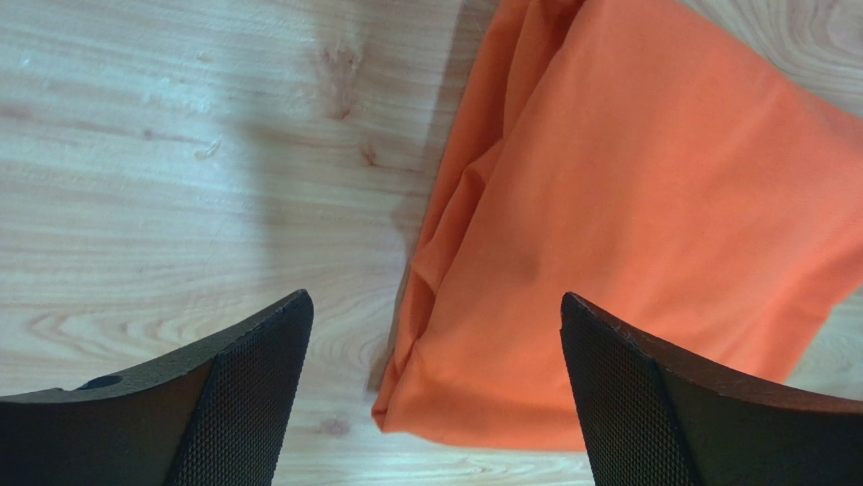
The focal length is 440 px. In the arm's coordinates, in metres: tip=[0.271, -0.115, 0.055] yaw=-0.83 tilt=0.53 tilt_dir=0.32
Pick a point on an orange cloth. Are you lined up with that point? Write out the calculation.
Orange cloth: at (648, 187)
Where the gripper would land: (412, 252)
Error right in the image ≈ 0.103 m
Error up in the image ≈ 0.027 m
Image right, in the arm's axes = (cos(yaw), sin(yaw)) = (cos(-0.83), sin(-0.83)) = (0.675, -0.738)
Image up, in the arm's axes = (-sin(yaw), cos(yaw)) = (0.738, 0.675)
Move = error right * image right + error up * image up = 0.103 * (0.675, -0.738) + 0.027 * (0.738, 0.675) = (0.089, -0.058) m
Goal = tip + move = (0.271, -0.115) + (0.089, -0.058) = (0.360, -0.173) m
Length of the move = sqrt(0.089^2 + (-0.058)^2) = 0.106 m
Lined up (within 0.02 m)? 0.106 >= 0.02, so no
